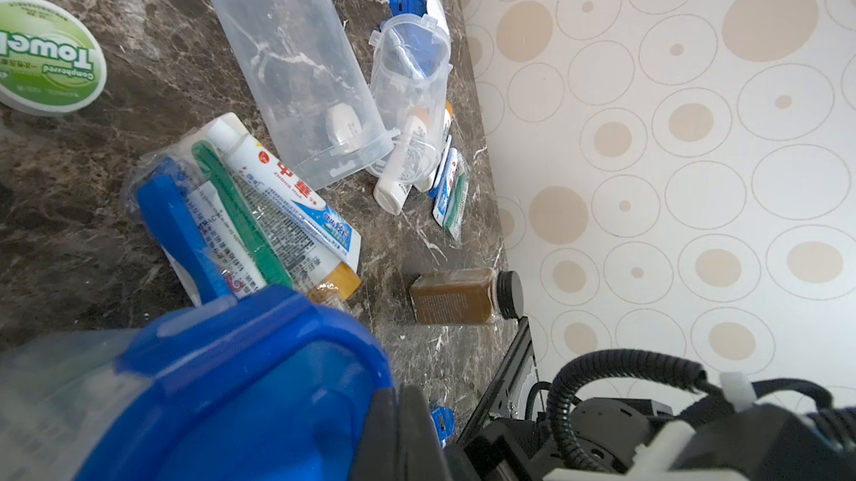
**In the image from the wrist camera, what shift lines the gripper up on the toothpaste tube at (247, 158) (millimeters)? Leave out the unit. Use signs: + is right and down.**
[-72, -15]

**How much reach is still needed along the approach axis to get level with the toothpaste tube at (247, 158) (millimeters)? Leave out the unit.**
115

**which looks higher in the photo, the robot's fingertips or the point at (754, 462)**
the robot's fingertips

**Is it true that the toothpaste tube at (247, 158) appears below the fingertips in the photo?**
no

